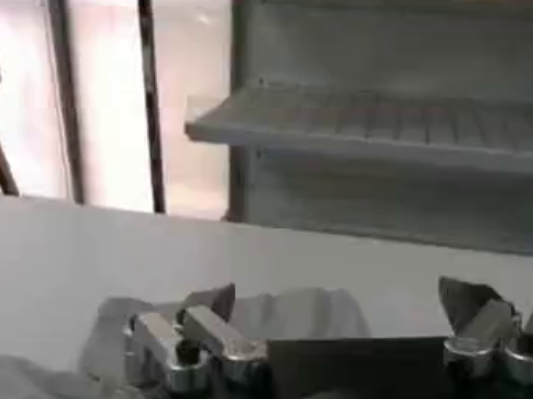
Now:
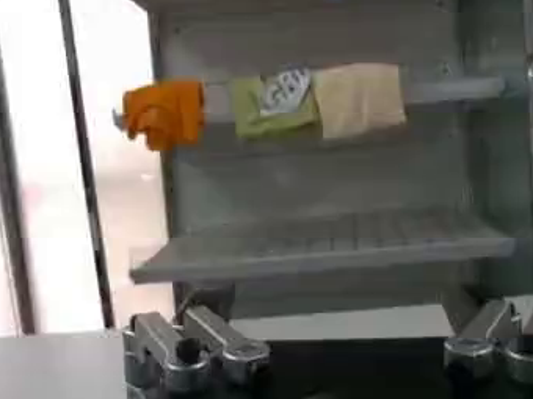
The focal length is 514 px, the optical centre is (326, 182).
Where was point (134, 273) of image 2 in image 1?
[189, 127]
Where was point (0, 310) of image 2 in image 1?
[47, 136]
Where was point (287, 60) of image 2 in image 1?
out of view
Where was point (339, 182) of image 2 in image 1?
[441, 56]
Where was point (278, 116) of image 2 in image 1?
out of view
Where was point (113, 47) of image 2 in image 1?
out of view
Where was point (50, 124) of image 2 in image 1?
out of view
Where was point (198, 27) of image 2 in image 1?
out of view
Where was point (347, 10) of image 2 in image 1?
out of view
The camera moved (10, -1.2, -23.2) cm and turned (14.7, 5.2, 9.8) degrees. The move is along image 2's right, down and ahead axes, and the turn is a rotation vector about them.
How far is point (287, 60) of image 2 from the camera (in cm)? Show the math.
Match in image 1: out of view, so can't triangulate
Depth by eye ≈ 155.6 cm
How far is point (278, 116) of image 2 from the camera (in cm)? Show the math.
Match in image 1: out of view, so can't triangulate
Depth by eye ≈ 115.0 cm
